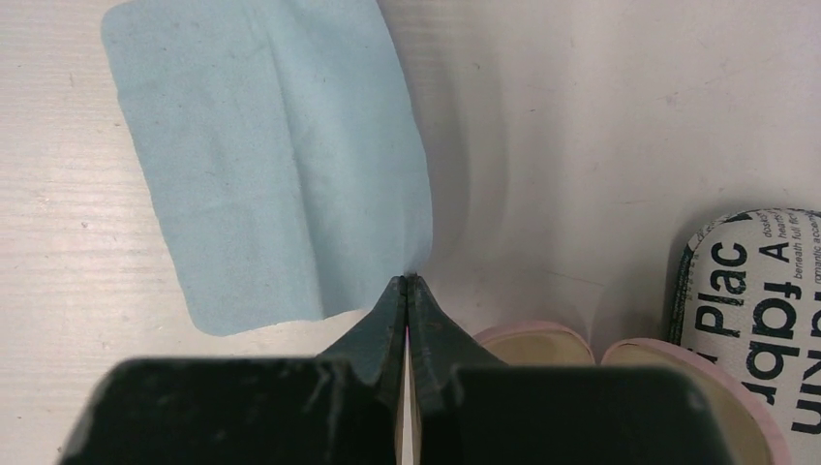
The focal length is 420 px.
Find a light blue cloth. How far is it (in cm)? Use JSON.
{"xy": [266, 101], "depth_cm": 16.8}
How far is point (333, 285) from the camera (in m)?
0.178
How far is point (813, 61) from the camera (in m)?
0.155
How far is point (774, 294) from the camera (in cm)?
13.4
